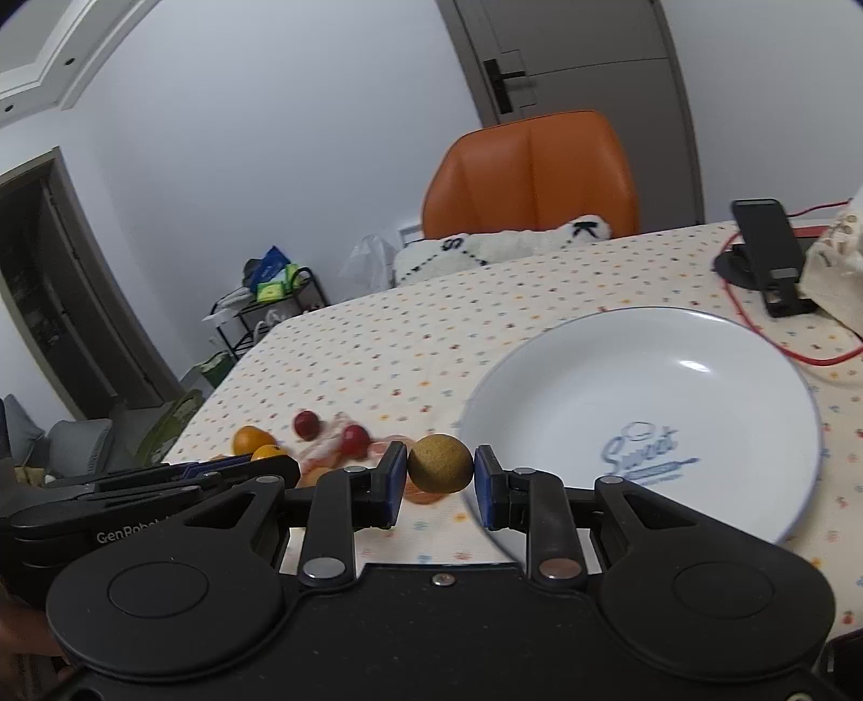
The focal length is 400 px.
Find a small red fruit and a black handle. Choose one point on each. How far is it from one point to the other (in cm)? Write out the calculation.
Small red fruit: pixel (355, 439), depth ≈ 28.8 cm
Black handle: pixel (495, 78), depth ≈ 130.6 cm
Difference across the image ≈ 118.8 cm
Depth difference = 130.6 - 28.8 = 101.8 cm
Total distance = √(difference across the image² + depth difference²) = √(118.8² + 101.8²) = 156.5 cm
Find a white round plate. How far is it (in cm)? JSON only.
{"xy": [678, 403], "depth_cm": 22.4}
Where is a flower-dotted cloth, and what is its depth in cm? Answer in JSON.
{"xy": [399, 358], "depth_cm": 39.6}
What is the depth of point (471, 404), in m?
0.244
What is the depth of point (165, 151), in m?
1.619
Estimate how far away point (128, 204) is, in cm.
182.5
